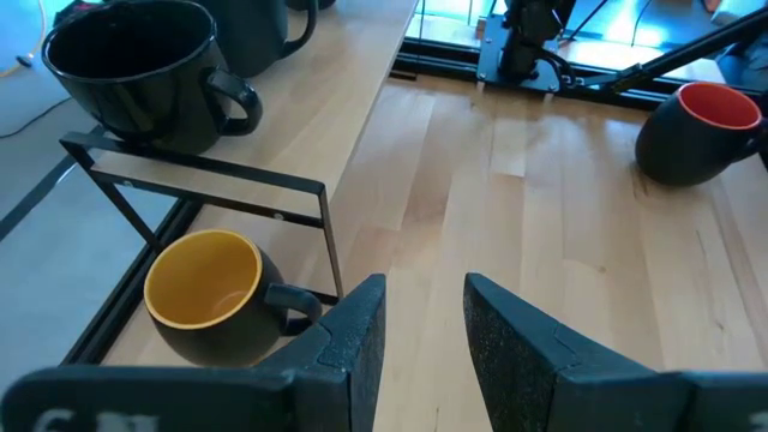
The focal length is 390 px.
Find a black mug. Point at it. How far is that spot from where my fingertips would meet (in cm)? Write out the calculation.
Where the fingertips would meet: at (423, 287), depth ≈ 11.0 cm
Black mug: at (132, 55), depth ≈ 29.0 cm
Forward = object depth - fingertip depth = 29.0 - 11.0 = 18.0 cm
Right of the fingertips ≈ -20.2 cm
Down from the fingertips ≈ -14.3 cm
Straight-line distance = √(forward² + right² + down²) = √(18.0² + (-20.2)² + (-14.3)²) = 30.6 cm
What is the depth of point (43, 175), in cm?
156.9
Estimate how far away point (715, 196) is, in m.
0.503
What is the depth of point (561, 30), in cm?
53.9
